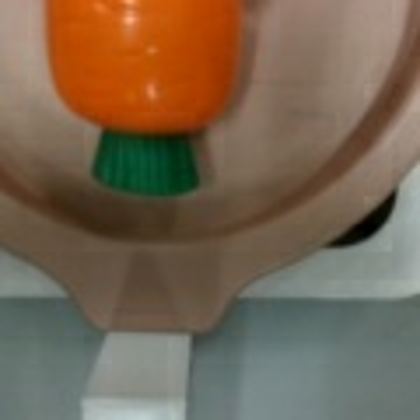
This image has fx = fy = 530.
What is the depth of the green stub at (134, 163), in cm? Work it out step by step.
Actual size ≈ 1.9 cm
Edges: (96, 161), (194, 168)
Size in the image = √((194 − 96)² + (168 − 161)²) = 98 px
Distance = focal length × actual size ÷ size in the image = 530 × 1.9 ÷ 98 = 10.3 cm
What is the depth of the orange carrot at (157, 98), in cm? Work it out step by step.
Actual size ≈ 2.8 cm
Edges: (64, 98), (225, 98)
Size in the image = 225 − 64 = 161 px
Distance = focal length × actual size ÷ size in the image = 530 × 2.8 ÷ 161 = 9.2 cm
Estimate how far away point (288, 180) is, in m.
0.121
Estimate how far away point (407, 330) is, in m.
0.180
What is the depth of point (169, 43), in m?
0.086
